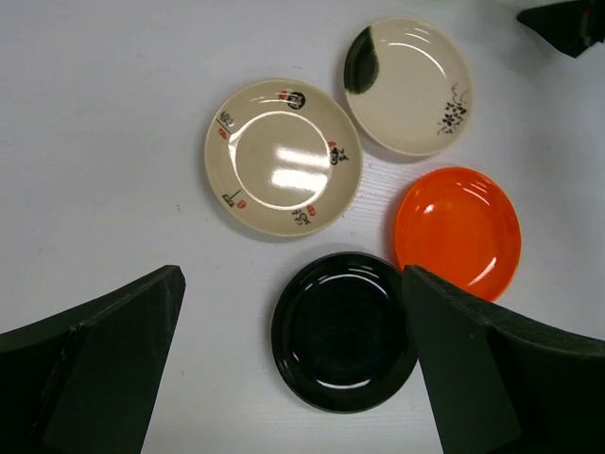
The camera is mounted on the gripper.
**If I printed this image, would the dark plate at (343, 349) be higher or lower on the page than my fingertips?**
In the image, the dark plate at (343, 349) appears lower than the fingertips.

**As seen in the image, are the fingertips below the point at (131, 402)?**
No.

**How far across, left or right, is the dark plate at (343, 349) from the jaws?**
Approximately 0.042 metres to the right.

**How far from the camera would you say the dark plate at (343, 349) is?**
That's 0.349 metres.

